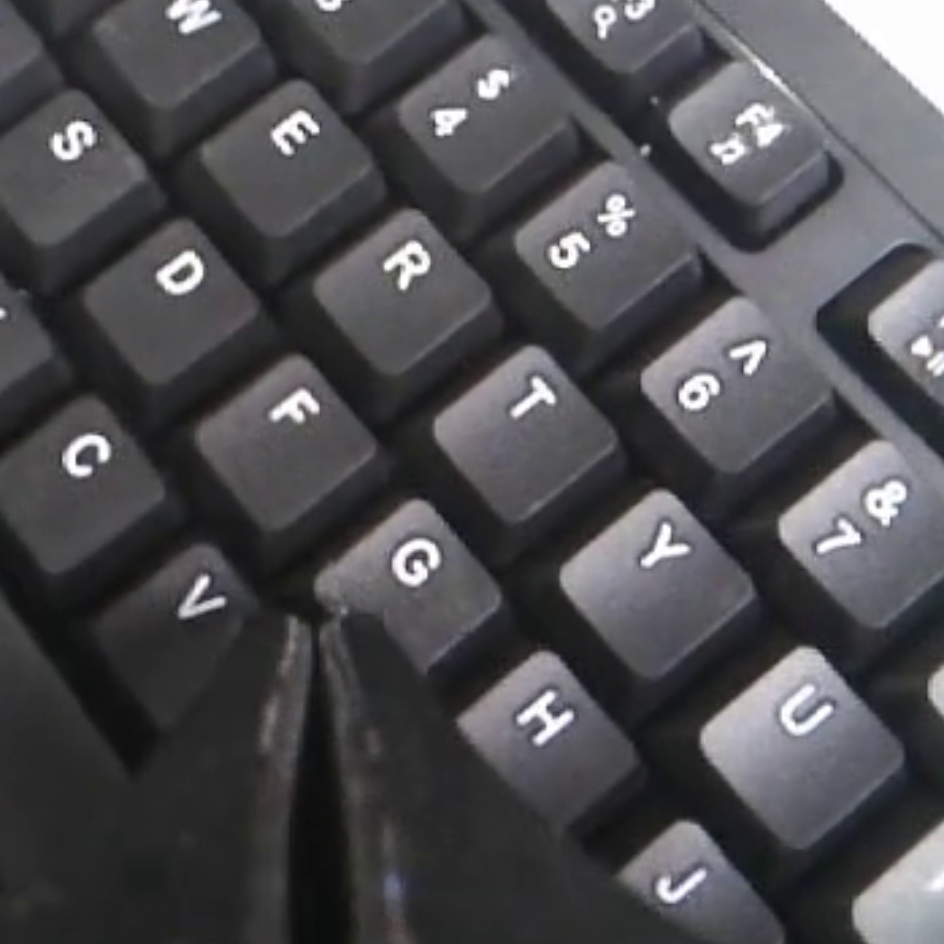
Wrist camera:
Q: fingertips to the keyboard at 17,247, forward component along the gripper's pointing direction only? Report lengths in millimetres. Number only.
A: 36
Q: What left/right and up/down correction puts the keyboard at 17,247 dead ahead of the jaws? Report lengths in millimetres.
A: left: 30 / up: 41
